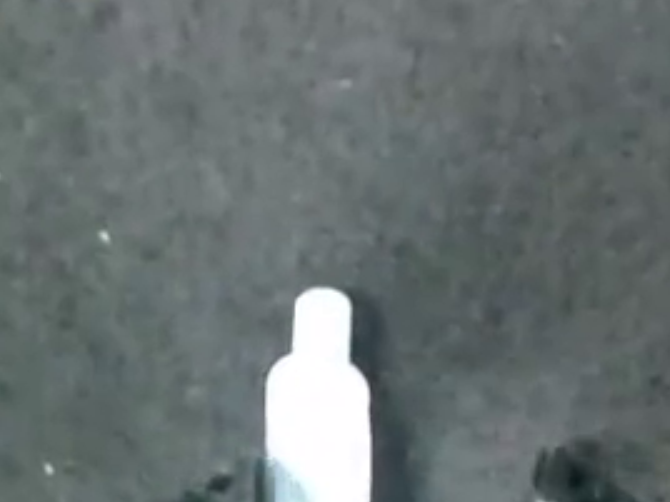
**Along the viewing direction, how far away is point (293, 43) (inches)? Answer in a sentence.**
The z-distance from the camera to point (293, 43) is 4.2 in.

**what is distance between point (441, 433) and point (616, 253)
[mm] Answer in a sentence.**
Measured point to point, point (441, 433) and point (616, 253) are 29 mm apart.

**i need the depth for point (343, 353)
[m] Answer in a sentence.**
Point (343, 353) sits 0.120 m from the camera.

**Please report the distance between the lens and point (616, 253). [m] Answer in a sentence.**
The distance from the camera to point (616, 253) is 0.113 m.

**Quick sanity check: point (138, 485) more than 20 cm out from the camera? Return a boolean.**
false

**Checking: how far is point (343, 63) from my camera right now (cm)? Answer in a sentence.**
Seen from the camera, point (343, 63) lies at a depth of 10.7 cm.

